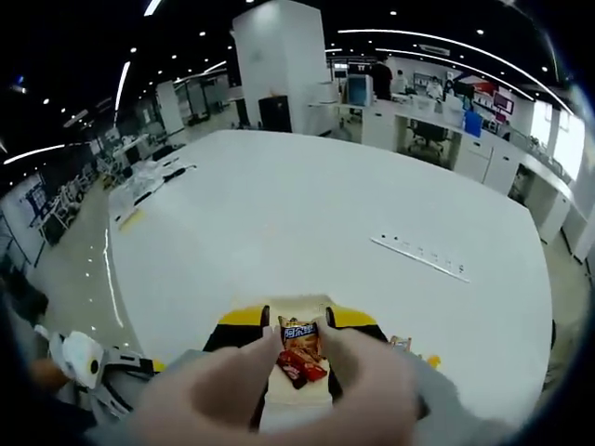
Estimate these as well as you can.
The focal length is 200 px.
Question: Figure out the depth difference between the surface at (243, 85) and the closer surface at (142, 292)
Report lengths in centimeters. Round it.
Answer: 211 centimeters

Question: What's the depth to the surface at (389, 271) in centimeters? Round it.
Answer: 39 centimeters

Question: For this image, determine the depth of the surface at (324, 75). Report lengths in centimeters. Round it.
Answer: 256 centimeters

